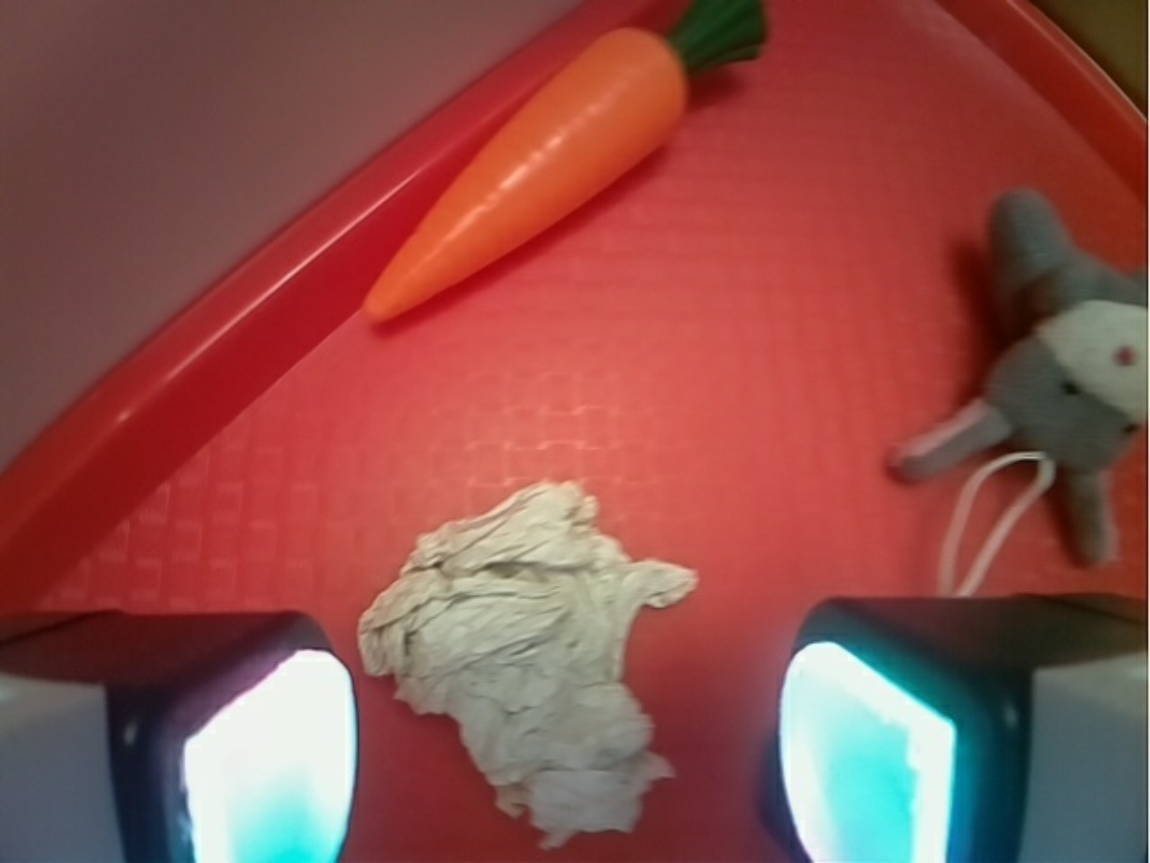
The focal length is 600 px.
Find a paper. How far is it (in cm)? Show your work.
Pixel: (500, 628)
Opposite edges: (412, 554), (651, 733)
Size in the image = √((651 - 412)² + (733 - 554)²) = 299 px
Actual size ≈ 5.4 cm
Distance from the camera = focal length · actual size / size in the image = 600 · 5.4 / 299 = 10.8 cm
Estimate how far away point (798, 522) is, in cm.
13.5
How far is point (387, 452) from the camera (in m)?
0.131
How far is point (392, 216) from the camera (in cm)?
13.2
